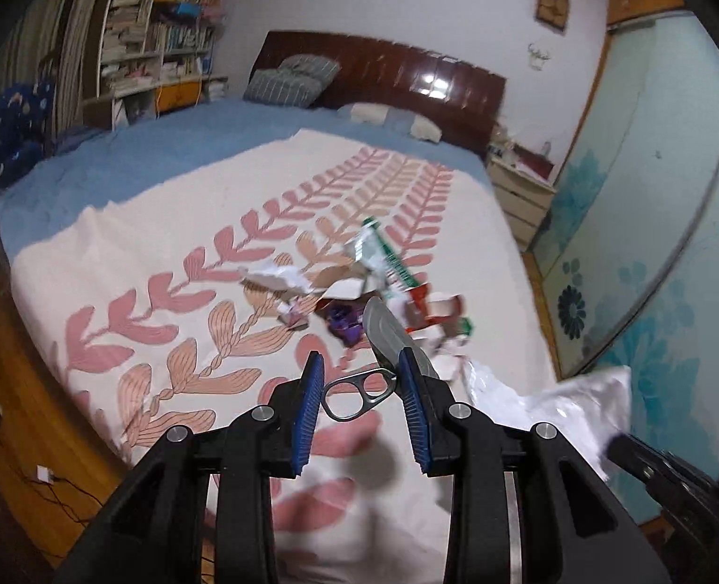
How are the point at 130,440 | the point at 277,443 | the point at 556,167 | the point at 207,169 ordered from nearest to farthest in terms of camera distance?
the point at 277,443, the point at 130,440, the point at 207,169, the point at 556,167

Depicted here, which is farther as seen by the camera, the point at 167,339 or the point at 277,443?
the point at 167,339

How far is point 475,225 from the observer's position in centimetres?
66.8

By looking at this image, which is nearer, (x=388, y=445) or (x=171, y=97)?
(x=388, y=445)

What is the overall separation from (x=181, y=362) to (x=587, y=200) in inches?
74.51

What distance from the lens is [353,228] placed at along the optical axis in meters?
0.542

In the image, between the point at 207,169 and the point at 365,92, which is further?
the point at 365,92

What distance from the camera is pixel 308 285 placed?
37.8cm

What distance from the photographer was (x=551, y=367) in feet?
1.273

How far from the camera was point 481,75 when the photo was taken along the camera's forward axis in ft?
4.687

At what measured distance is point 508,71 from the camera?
138.2 centimetres

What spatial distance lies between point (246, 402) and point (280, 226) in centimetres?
34.5

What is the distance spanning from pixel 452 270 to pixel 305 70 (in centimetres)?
180.0

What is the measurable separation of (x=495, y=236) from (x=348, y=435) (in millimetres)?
613

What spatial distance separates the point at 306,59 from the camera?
4.926ft

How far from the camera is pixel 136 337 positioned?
0.788 ft

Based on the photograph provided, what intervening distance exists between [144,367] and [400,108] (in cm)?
198.3

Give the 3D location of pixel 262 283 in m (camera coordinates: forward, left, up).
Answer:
(0.364, 0.126, 0.011)

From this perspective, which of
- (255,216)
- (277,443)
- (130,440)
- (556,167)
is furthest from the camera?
(556,167)

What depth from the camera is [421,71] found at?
1506mm

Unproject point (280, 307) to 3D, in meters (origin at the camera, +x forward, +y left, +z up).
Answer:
(0.339, 0.094, -0.019)

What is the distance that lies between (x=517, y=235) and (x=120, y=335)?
82.34 inches

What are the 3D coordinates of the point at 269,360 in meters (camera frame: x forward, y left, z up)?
(0.270, 0.088, -0.068)
